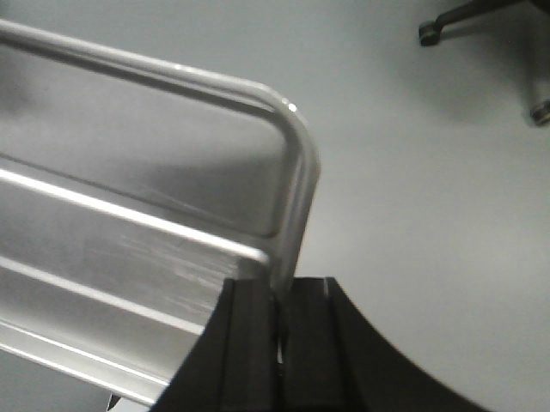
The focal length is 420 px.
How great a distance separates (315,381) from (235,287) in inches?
1.44

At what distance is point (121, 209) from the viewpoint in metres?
0.163

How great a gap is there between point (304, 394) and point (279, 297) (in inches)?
1.38

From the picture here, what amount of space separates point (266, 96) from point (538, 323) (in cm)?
120.1

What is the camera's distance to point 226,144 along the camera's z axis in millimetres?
143

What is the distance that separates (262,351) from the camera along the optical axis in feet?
0.294

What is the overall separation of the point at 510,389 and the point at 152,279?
1167 mm

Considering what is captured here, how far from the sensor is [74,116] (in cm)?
15.3

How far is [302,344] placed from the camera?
0.307ft

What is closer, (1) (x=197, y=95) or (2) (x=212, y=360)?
(2) (x=212, y=360)

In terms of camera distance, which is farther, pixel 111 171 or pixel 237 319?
pixel 111 171

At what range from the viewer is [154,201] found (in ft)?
0.523

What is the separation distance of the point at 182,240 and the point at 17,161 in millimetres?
75

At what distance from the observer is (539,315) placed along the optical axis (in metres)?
1.078

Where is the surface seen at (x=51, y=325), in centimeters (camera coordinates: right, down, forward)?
(-9.7, 5.8, 18.6)

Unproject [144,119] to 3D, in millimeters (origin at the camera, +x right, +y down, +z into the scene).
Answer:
(-45, -25, 148)

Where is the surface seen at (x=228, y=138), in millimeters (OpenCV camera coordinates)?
(-16, -18, 143)

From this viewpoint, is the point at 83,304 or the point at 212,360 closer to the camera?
the point at 212,360

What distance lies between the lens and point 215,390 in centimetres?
7.7

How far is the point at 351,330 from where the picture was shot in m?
0.091

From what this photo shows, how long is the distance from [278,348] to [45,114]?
12.4 cm
